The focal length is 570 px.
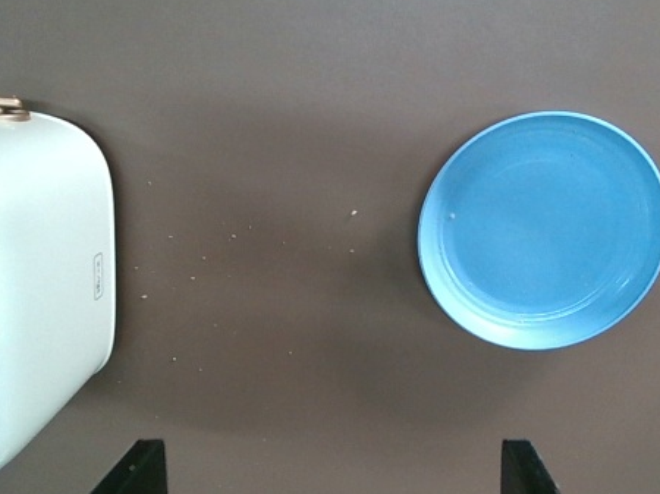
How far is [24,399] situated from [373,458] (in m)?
0.310

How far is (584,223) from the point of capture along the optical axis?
449 mm

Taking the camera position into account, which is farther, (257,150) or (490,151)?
(257,150)

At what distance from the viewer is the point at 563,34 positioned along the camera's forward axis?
41.1 centimetres

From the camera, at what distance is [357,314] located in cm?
50.0

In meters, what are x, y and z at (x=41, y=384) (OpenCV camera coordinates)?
(-0.194, 0.093, 0.399)

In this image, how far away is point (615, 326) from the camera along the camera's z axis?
1.591ft

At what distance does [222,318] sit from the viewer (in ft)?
1.677

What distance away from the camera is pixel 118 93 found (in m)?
0.453

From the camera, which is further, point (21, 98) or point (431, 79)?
point (21, 98)

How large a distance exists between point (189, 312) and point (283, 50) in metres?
0.239

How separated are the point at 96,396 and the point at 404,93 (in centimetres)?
39.5

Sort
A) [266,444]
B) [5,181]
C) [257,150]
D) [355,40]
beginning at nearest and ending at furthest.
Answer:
[5,181] < [355,40] < [257,150] < [266,444]

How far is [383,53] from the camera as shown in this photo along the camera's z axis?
42.7cm

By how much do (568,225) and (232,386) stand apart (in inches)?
12.99

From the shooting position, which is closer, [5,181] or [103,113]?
[5,181]

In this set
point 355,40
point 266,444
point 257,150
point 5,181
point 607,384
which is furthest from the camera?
point 266,444

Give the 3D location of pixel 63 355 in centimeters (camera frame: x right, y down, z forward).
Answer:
(-19.1, 7.8, 42.4)

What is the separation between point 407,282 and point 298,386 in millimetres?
143

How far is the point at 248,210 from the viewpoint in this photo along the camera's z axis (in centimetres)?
47.6

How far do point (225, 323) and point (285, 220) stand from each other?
0.365 feet

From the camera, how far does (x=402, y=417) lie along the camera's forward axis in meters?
0.531

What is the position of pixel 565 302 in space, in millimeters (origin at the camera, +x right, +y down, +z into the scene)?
(200, 47, 471)
